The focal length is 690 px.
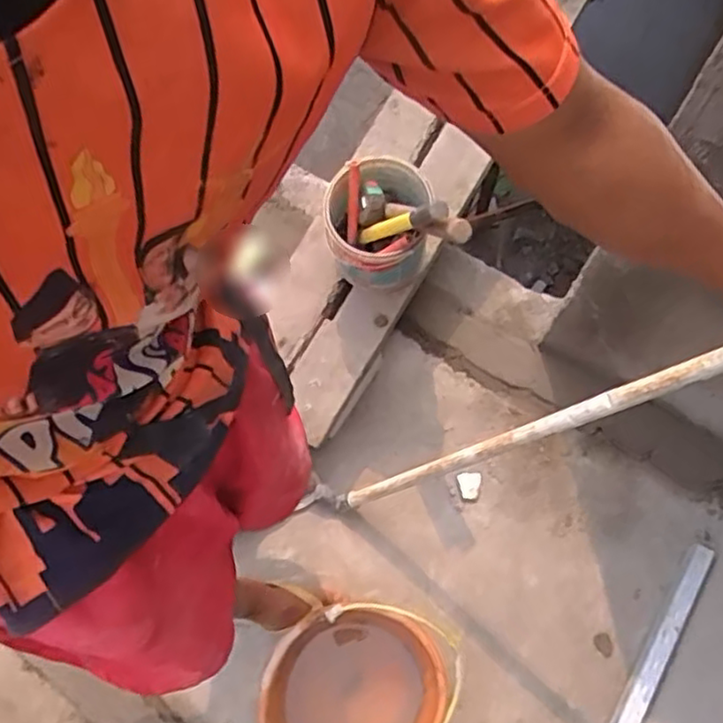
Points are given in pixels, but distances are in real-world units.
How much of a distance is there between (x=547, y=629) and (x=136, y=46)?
4.152ft

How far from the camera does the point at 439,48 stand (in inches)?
13.05

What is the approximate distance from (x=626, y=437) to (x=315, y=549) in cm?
64.7

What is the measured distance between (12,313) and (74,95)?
0.299 ft

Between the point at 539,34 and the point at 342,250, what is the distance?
85.9 cm

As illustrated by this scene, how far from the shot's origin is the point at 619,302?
1.162 meters

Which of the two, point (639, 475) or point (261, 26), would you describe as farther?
point (639, 475)

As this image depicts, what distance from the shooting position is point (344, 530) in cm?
131.1

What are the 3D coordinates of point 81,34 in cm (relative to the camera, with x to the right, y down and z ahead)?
(-8.1, -9.5, 19.8)

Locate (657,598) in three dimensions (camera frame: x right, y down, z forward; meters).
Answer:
(0.535, 0.430, 1.240)

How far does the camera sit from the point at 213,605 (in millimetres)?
793

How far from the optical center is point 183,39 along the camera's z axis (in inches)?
8.64

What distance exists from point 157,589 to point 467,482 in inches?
33.11

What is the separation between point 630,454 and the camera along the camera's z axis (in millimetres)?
1344

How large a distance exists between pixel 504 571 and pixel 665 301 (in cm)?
57.8

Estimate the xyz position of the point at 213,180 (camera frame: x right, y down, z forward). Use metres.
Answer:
(-0.064, -0.078, 0.296)

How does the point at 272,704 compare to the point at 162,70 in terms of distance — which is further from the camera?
the point at 272,704

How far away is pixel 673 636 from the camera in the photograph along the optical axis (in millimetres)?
1192

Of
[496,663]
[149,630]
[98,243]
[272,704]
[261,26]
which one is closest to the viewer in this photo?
[261,26]

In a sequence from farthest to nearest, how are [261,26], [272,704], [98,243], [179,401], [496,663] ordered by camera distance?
[496,663] → [272,704] → [179,401] → [98,243] → [261,26]

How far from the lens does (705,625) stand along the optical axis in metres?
1.123

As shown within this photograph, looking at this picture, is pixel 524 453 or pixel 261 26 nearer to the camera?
pixel 261 26

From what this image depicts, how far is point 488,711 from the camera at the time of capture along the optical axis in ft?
3.979
